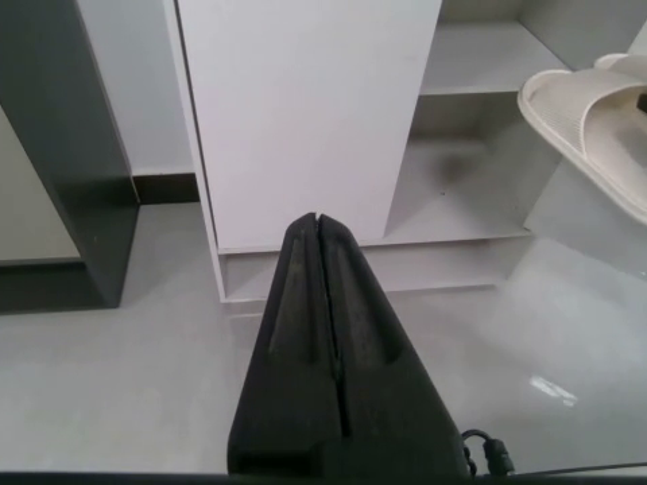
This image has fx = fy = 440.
camera to the point at (x=523, y=439) distance pls
I need it in centimeters. No need to be exact. Digits only. -> 56
camera to the point at (x=175, y=128) distance pls
I need it in centimeters. No need to be exact. Digits only. -> 69
Which is at a greater distance from the camera, the point at (x=161, y=240) or the point at (x=374, y=69)? -> point at (x=161, y=240)
Depth ordering question: the point at (x=592, y=408) in front of the point at (x=320, y=19) relative to the camera? (yes/no) -> no
The point at (x=565, y=262) is how far from the camera in centimeters? No need to be exact. Digits only. -> 76
